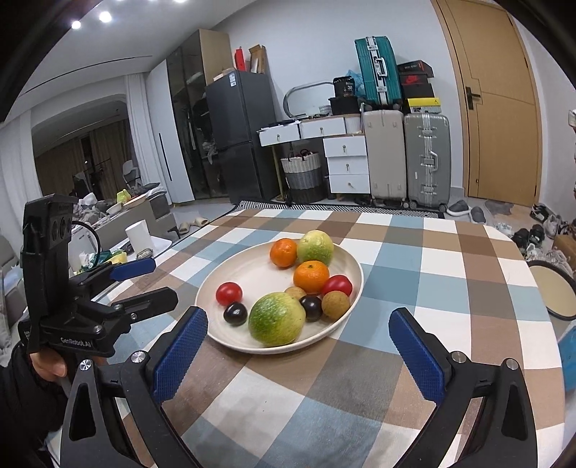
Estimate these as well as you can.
1. i need the depth for the large green fruit seen at (x=276, y=319)
Roughly 0.17 m.
2. i need the depth for point (x=386, y=184)
Roughly 1.57 m.
3. i need the depth for point (x=181, y=130)
Roughly 2.34 m.
4. i need the depth for point (x=378, y=137)
Roughly 1.40 m.
5. i need the depth for point (x=332, y=234)
Roughly 0.39 m.
